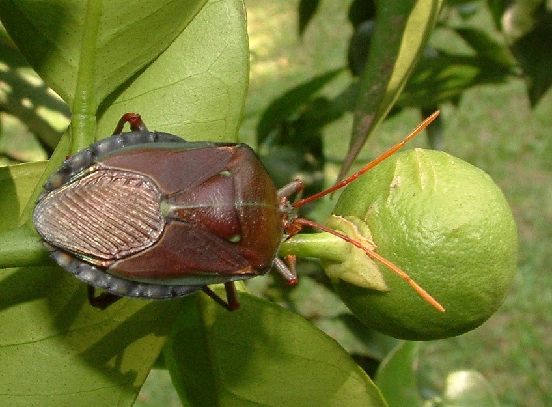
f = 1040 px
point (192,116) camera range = 11 centimeters
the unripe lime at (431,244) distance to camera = 10 centimeters
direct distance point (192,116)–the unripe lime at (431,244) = 3 centimeters
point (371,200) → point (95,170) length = 3 centimeters
